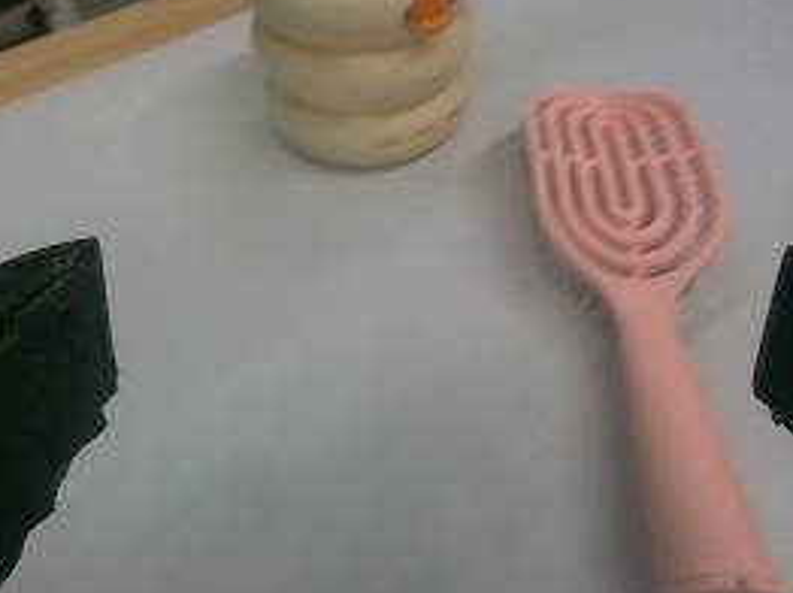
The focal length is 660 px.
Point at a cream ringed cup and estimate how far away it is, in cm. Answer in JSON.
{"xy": [361, 22], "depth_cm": 25.6}
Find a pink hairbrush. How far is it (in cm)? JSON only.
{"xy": [640, 273], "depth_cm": 23.9}
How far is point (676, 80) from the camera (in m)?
0.353
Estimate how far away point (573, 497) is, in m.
0.214
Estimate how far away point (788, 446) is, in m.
0.221
